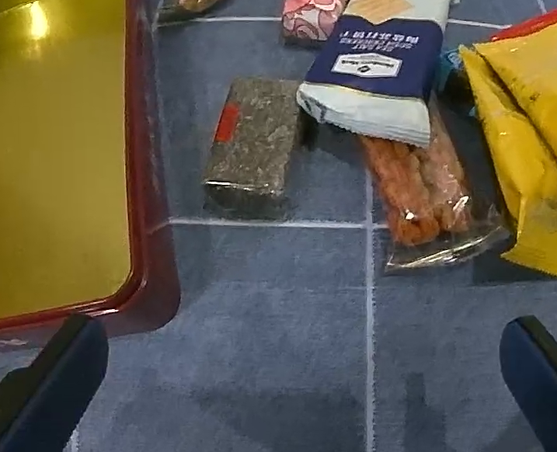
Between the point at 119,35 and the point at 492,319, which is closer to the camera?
the point at 492,319

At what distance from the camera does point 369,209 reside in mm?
214

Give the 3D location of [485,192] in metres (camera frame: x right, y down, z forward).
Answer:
(0.096, -0.014, 0.208)

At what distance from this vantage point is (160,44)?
0.256 meters

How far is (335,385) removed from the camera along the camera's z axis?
0.613 ft

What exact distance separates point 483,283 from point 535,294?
0.027m

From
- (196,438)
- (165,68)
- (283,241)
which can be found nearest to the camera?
(196,438)

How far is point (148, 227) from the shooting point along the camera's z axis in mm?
177

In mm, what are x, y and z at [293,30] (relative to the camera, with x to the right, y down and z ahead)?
(7, -103, 237)

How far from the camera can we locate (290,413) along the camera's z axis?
184 millimetres

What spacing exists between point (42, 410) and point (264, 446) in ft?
0.400

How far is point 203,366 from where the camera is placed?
7.61 inches

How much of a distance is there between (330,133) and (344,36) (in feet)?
0.159

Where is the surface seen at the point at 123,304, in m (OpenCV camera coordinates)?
(-0.054, 0.028, 0.160)

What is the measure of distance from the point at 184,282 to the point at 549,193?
6.31 inches

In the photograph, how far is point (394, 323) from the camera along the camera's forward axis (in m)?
0.194

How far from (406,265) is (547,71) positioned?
11.0 cm

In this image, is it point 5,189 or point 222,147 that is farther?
point 5,189

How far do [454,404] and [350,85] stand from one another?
142 millimetres

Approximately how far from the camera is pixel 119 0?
27.0 cm

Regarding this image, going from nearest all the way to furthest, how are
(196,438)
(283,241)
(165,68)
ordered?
(196,438) < (283,241) < (165,68)

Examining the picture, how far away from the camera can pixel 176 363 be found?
194mm

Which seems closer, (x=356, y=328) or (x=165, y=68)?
(x=356, y=328)
